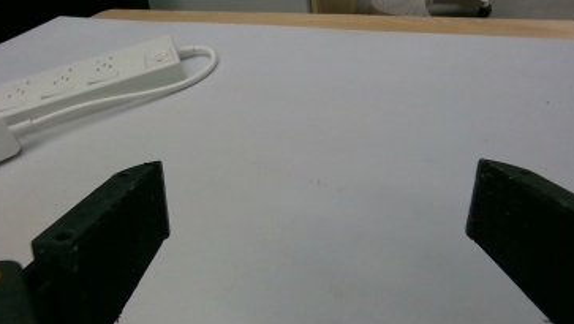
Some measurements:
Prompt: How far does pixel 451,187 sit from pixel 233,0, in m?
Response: 1.603 m

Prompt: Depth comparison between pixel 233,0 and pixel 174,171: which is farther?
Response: Pixel 233,0

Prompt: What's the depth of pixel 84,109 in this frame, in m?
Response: 0.325 m

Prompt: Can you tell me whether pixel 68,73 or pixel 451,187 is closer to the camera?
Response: Pixel 451,187

